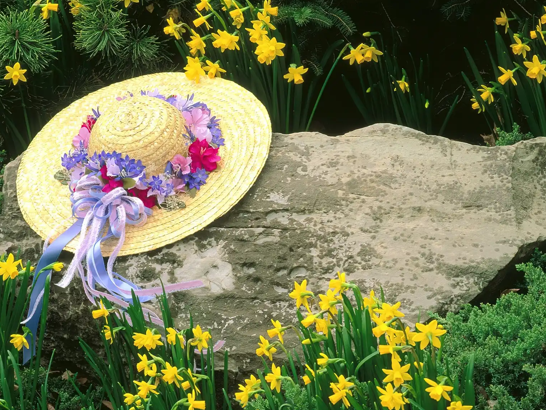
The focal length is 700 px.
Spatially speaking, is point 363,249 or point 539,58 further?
point 539,58

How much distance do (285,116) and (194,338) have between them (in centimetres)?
178

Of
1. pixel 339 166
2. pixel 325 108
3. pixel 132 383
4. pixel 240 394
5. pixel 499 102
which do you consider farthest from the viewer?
pixel 325 108

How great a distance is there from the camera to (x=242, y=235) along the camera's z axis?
107 inches

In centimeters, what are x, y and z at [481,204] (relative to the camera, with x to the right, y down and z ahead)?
(82, 0, 278)

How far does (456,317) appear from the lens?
2.32 metres

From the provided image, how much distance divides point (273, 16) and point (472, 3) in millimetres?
995

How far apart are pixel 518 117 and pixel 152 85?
1799 mm

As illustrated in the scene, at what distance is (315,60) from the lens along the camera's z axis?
368 centimetres

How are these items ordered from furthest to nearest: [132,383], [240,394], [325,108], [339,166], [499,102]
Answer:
[325,108] > [499,102] > [339,166] > [132,383] > [240,394]

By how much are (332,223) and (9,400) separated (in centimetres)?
132

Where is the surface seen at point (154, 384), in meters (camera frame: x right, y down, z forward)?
(-0.34, 0.52, 2.04)

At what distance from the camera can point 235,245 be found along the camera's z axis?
2681 mm

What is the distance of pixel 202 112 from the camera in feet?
9.89

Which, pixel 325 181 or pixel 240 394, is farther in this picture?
pixel 325 181

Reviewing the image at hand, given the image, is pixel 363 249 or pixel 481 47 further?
pixel 481 47

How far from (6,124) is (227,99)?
4.69 feet

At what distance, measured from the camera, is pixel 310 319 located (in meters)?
1.85

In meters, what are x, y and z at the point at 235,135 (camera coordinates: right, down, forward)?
(-0.16, -0.30, 3.02)

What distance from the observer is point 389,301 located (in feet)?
8.15

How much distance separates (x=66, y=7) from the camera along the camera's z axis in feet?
12.6

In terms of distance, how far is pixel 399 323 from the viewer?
1.87 metres

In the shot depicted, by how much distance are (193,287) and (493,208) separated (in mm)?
1200
